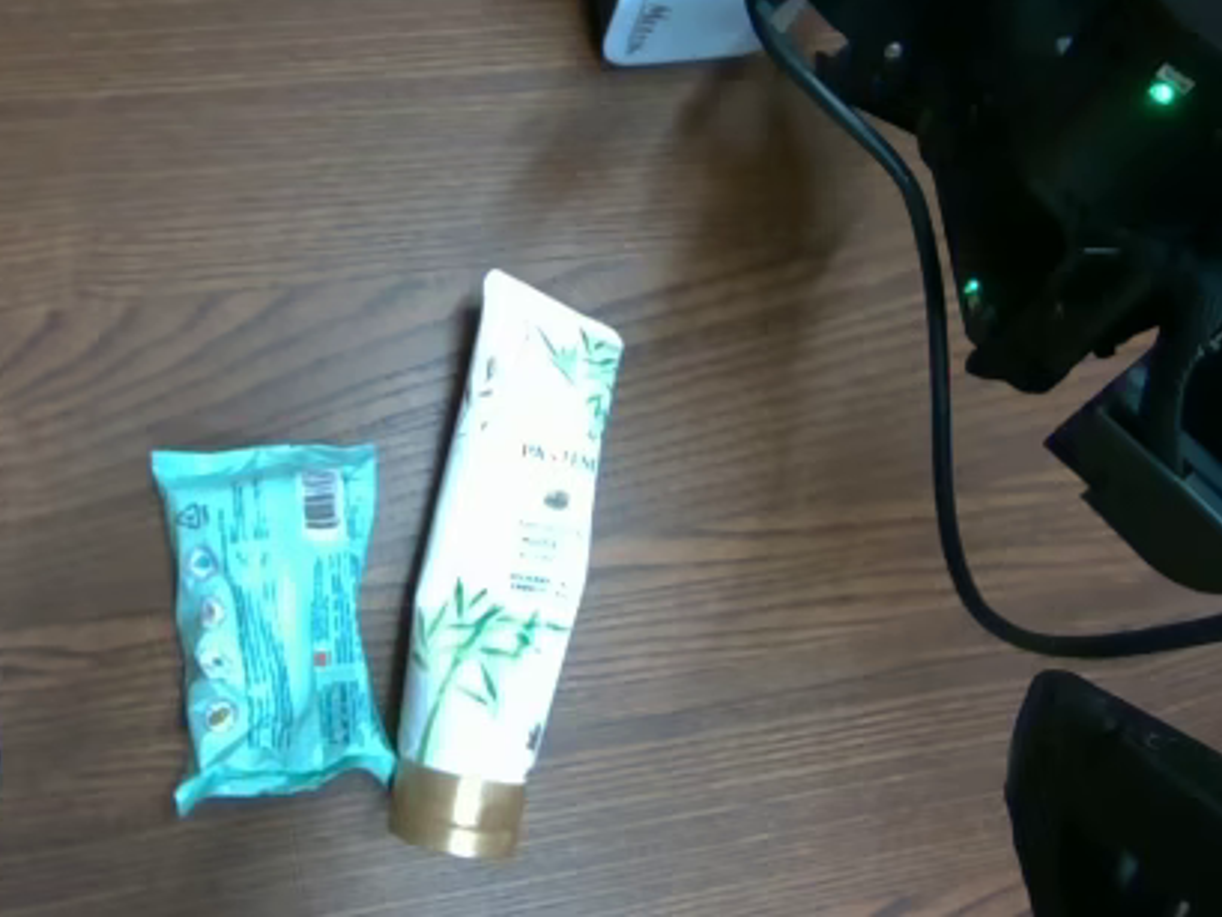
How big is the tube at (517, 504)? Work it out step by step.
Physical size ≈ 20.3 cm
Endpoints: (441, 848), (562, 306)
Size in the image = √((562 − 441)² + (848 − 306)²) = 555 px
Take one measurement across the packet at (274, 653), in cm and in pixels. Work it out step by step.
Physical size ≈ 12.6 cm
Endpoints: (263, 449), (283, 792)
Size in the image = √((283 − 263)² + (792 − 449)²) = 344 px
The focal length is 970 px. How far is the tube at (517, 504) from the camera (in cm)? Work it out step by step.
Distance from the camera = focal length × physical size / size in the image = 970 × 20.3 / 555 = 35.5 cm
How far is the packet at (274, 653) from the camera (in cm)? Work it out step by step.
Distance from the camera = focal length × physical size / size in the image = 970 × 12.6 / 344 = 35.5 cm
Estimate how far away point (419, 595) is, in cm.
36.3
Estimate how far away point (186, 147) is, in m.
0.406
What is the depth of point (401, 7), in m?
0.434
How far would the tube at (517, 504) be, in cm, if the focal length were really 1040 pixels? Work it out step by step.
Distance from the camera = focal length × physical size / size in the image = 1040 × 20.3 / 555 = 38.0 cm
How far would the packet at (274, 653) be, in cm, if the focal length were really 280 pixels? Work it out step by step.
Distance from the camera = focal length × physical size / size in the image = 280 × 12.6 / 344 = 10.3 cm
